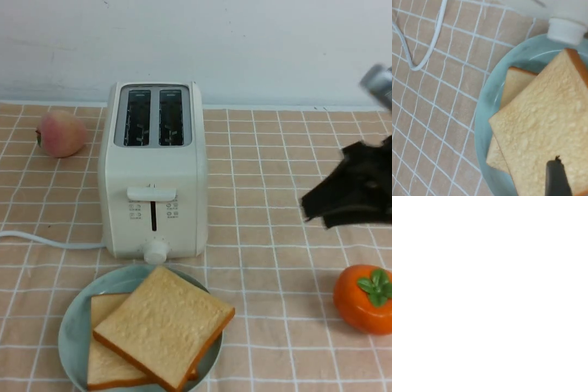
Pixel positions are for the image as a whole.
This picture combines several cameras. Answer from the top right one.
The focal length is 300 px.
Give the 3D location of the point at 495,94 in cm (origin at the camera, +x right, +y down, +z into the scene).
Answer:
(0.7, -0.5, 36.2)

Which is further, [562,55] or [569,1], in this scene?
[562,55]

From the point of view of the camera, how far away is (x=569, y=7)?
211 mm

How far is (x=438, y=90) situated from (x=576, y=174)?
0.960 ft

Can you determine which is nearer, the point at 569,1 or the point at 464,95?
the point at 569,1

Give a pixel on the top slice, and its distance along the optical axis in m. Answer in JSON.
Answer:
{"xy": [559, 130], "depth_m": 0.254}

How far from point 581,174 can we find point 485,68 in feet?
0.668

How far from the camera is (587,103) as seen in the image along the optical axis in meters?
0.237

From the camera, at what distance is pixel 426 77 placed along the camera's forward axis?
505mm

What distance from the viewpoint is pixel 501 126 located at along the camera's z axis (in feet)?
1.015

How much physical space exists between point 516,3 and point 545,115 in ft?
0.325

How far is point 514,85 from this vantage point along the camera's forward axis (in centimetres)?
32.3

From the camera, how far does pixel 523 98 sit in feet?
0.951

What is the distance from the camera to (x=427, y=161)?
0.482 metres

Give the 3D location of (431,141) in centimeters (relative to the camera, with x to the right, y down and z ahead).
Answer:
(-9.4, 7.0, 47.8)

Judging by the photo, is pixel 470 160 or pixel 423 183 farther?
pixel 423 183

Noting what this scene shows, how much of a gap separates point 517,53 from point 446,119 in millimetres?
175

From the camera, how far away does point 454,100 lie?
1.449ft
